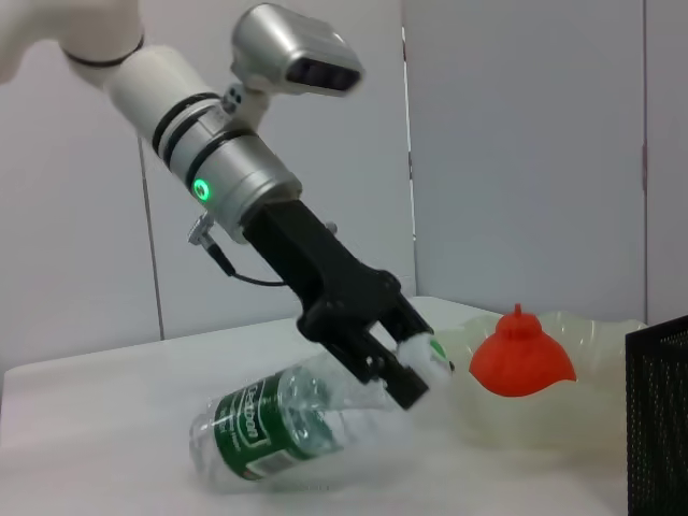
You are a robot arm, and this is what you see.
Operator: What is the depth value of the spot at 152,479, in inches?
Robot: 18.2 in
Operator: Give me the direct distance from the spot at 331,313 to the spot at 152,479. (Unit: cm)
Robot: 20.6 cm
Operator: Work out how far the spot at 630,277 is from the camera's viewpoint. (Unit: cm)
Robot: 71.9 cm
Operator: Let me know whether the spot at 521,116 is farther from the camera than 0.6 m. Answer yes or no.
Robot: Yes
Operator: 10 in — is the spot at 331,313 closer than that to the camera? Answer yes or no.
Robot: No
